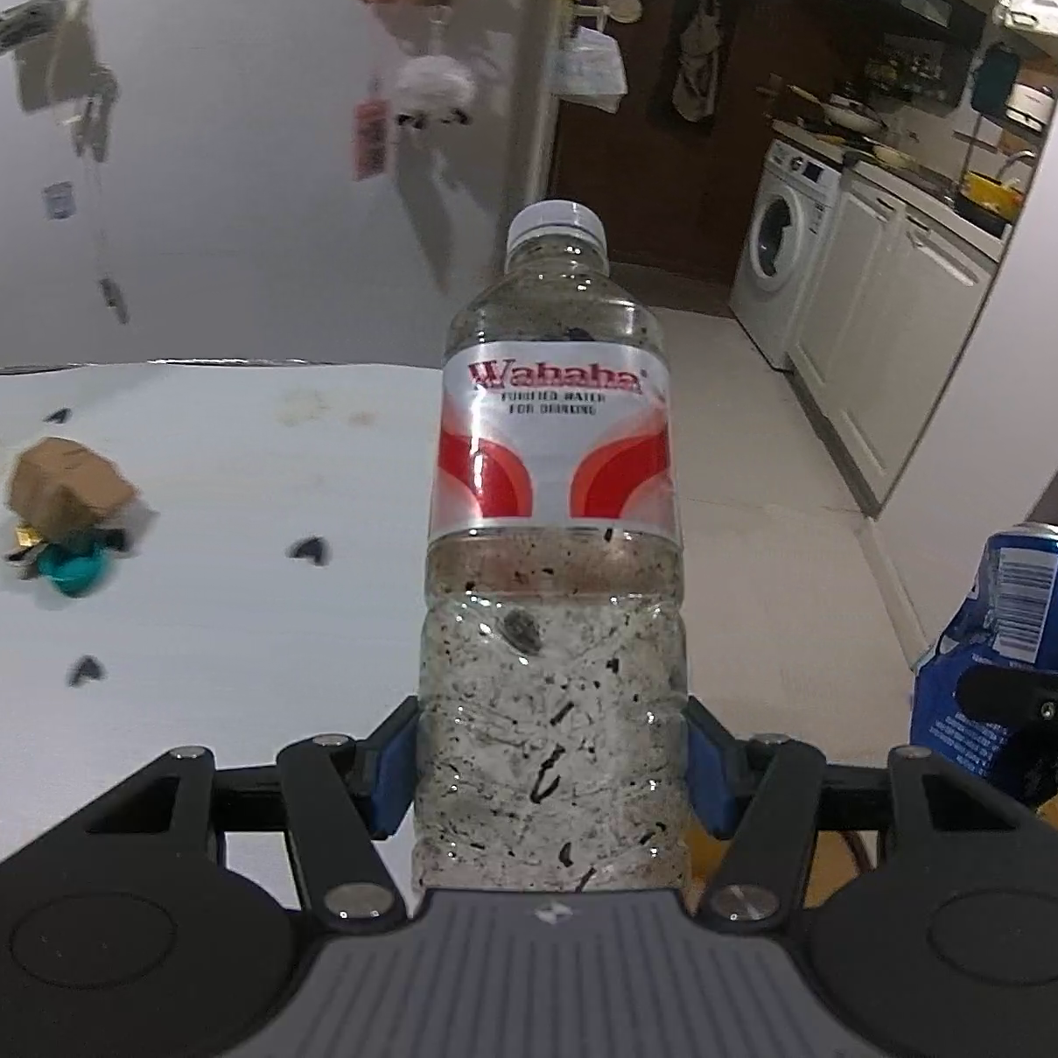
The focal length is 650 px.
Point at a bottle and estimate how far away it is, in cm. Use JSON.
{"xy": [550, 736], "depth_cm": 11.5}
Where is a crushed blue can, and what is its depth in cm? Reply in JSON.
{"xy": [1051, 601], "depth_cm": 15.9}
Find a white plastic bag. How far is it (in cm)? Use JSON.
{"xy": [589, 72], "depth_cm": 174.3}
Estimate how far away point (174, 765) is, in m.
0.09
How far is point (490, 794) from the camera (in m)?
0.11
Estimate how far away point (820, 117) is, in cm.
210.8
